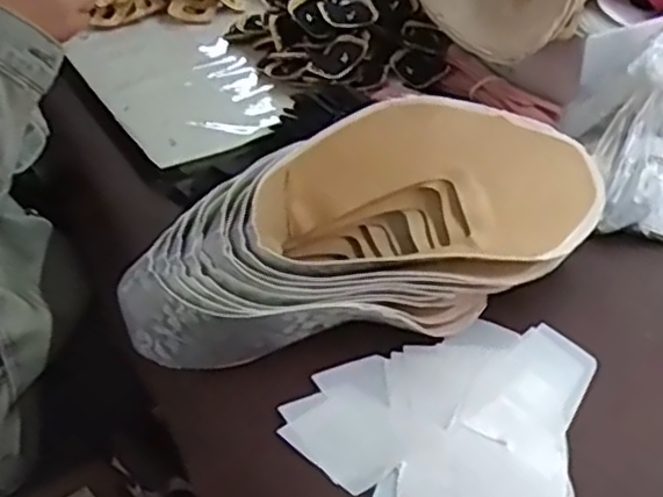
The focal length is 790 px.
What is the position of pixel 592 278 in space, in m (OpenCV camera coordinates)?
(0.188, 0.021, 0.566)

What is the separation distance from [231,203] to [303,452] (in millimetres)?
172

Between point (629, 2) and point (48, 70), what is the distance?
555 millimetres

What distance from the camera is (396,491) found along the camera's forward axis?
44.8cm

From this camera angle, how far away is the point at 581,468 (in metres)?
0.45

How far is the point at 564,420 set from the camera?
47.5 cm

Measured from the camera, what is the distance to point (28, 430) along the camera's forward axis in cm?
71.6

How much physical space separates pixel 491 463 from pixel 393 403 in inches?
2.97

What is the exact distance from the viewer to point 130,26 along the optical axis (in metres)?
1.01

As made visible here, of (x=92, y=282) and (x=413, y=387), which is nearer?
(x=413, y=387)

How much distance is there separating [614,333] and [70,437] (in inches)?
21.52

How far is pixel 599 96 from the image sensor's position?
66.6 centimetres

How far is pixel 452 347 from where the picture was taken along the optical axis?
537mm

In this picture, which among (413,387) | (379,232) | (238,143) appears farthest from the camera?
(238,143)

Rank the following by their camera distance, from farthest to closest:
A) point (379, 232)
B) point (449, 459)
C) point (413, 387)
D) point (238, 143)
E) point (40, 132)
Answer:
point (238, 143)
point (40, 132)
point (379, 232)
point (413, 387)
point (449, 459)

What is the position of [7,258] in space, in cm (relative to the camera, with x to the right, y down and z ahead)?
(-33.2, 1.0, 82.6)

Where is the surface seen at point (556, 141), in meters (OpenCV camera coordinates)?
(0.166, -0.079, 0.580)

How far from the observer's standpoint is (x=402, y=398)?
50.1cm

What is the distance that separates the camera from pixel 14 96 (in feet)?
2.11

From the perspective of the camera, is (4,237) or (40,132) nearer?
(40,132)

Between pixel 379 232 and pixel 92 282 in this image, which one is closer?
pixel 379 232

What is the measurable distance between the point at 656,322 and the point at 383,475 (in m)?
0.22

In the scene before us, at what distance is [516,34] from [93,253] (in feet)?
1.56
